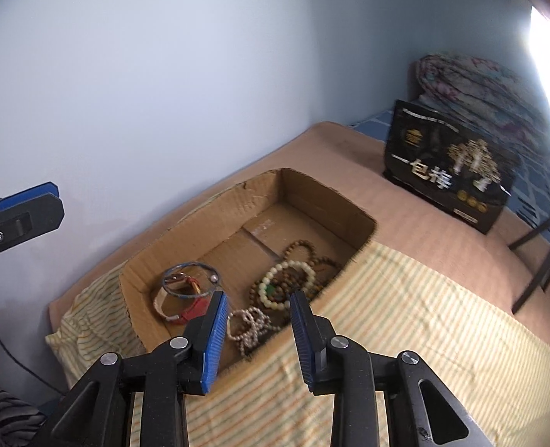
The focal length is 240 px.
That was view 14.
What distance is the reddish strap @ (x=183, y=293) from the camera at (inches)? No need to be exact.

Its depth is about 10 inches.

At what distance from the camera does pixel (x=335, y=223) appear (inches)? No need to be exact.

About 12 inches.

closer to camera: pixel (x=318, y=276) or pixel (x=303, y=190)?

Pixel (x=318, y=276) is closest.

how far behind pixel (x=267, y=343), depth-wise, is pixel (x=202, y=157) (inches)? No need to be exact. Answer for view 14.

The gap is 9 inches.

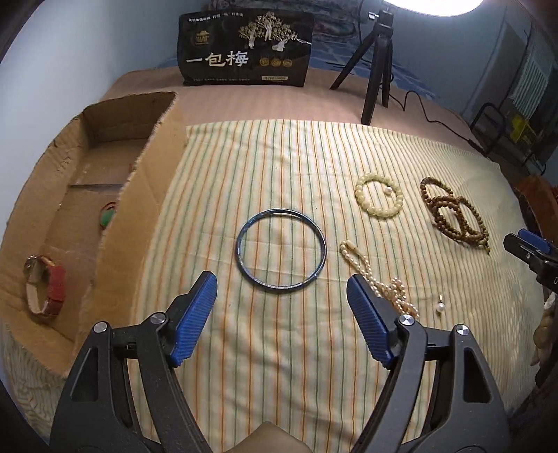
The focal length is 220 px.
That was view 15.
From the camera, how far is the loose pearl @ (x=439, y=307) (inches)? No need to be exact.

It's 6 inches away.

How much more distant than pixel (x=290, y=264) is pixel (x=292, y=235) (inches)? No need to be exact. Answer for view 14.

I'd say 2 inches.

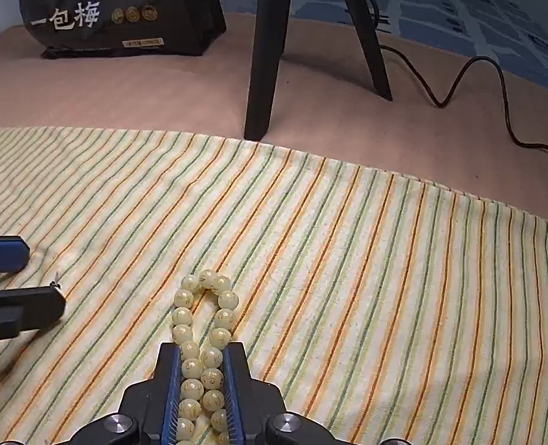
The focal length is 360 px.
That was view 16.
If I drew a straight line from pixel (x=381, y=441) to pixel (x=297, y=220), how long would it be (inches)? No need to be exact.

I'd say 4 inches.

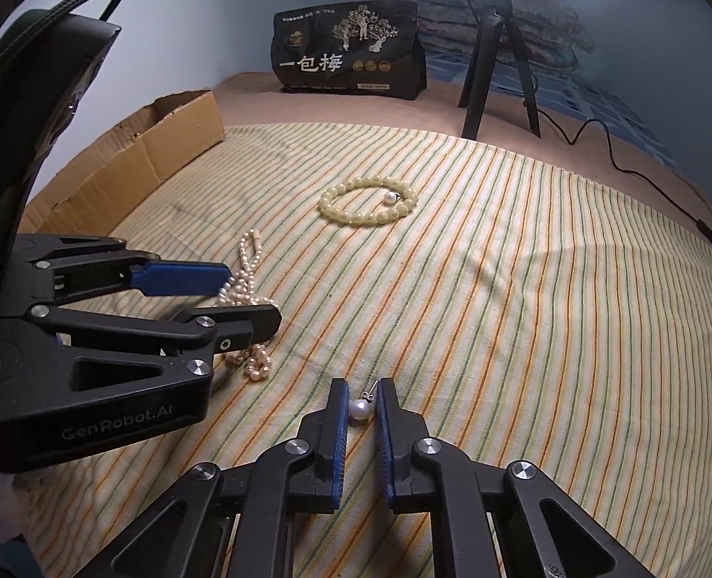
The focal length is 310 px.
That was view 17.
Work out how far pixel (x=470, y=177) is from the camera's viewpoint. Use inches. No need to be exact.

It's about 8 inches away.

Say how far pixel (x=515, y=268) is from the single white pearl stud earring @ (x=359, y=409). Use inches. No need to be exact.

About 4 inches, straight-line.

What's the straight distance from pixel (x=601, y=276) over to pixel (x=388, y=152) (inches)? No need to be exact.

7 inches or so.

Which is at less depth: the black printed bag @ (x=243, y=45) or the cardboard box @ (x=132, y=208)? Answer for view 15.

The cardboard box is the nearer one.

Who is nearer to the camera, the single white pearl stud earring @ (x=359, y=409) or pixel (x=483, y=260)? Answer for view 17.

Looks like the single white pearl stud earring @ (x=359, y=409).

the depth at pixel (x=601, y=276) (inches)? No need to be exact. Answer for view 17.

6 inches from the camera.

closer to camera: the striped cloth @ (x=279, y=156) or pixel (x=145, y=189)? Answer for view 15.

Pixel (x=145, y=189) is closer.

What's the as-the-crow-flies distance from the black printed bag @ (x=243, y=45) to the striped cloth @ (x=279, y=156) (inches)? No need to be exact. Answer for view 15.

Looks like 9 inches.

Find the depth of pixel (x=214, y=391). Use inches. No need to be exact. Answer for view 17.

It's about 5 inches away.

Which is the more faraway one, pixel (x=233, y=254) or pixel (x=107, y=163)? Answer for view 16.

Pixel (x=107, y=163) is more distant.

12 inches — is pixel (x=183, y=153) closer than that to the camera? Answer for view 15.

Yes

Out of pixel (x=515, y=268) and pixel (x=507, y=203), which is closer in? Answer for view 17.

Pixel (x=515, y=268), it seems.

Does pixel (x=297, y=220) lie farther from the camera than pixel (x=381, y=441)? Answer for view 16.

Yes

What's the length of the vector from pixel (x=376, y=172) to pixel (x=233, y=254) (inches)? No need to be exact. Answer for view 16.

I'd say 4 inches.

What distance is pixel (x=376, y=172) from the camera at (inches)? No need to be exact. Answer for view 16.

I'd estimate 7 inches.

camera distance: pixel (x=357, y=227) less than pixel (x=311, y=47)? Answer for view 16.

Yes

